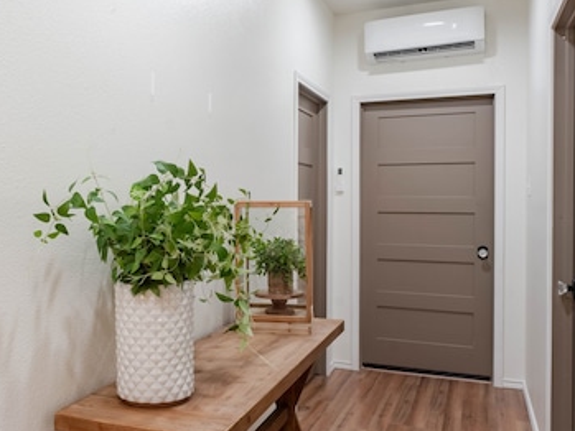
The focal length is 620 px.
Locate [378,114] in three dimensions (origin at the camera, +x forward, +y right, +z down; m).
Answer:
(4.56, 0.63, -0.73)

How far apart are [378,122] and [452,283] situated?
124 cm

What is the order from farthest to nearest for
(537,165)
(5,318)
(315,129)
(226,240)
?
1. (315,129)
2. (537,165)
3. (226,240)
4. (5,318)

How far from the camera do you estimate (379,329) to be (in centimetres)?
459

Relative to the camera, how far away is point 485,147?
172 inches

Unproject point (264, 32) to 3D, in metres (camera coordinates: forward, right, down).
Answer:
(3.09, -0.12, -0.92)

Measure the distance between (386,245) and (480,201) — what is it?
690 mm

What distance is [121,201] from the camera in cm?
179

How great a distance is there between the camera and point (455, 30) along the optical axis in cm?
415

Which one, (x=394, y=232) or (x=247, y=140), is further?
(x=394, y=232)

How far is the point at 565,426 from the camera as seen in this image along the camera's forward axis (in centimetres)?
276

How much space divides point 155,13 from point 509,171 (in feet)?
9.77

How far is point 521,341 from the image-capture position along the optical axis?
4317 millimetres

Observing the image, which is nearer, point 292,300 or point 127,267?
point 127,267

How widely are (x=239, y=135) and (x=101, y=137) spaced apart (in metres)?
1.15

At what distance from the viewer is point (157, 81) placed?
2.01 metres

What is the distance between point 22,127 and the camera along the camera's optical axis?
1364 mm

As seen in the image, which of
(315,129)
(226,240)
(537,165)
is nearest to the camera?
(226,240)

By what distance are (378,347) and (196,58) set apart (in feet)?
9.64

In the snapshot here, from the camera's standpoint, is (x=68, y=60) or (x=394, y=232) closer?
(x=68, y=60)

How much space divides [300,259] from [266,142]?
0.83 meters

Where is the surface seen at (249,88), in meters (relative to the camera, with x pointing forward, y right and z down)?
(2.91, -0.18, -0.60)

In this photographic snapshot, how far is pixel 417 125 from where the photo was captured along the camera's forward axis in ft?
14.7
